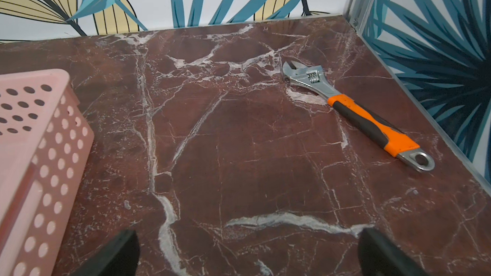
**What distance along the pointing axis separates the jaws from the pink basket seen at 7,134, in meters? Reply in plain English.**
Only counting the approach direction, the pink basket seen at 7,134 is forward of the fingertip plane by 0.144 meters.

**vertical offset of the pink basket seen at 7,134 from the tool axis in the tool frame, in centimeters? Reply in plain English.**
For the arm to point straight at the pink basket seen at 7,134, its up/down shift in the end effector's frame is 4.6 centimeters down.

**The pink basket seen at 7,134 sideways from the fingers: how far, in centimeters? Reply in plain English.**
The arm's lateral step to align the jaws with the pink basket seen at 7,134 is 25.5 centimeters to the left.

